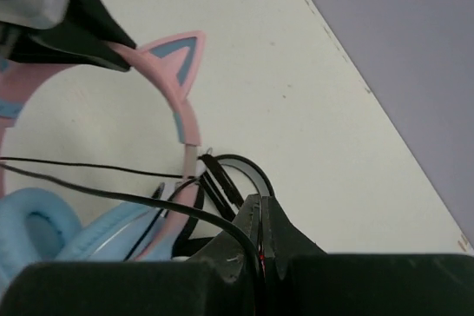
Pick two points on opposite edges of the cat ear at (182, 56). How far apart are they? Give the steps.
True size ≈ 3.4 cm
Endpoints: (169, 68), (204, 37)
Size in pixels = √((204 - 169)² + (68 - 37)²) = 47 px
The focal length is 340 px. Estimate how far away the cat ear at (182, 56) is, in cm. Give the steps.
Distance from the camera = focal length × true size / size in pixels = 340 × 3.4 / 47 = 24.6 cm
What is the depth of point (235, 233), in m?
0.097
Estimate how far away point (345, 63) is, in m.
0.722
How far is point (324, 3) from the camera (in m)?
0.716
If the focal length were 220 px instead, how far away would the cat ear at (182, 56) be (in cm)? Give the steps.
Distance from the camera = focal length × true size / size in pixels = 220 × 3.4 / 47 = 15.9 cm
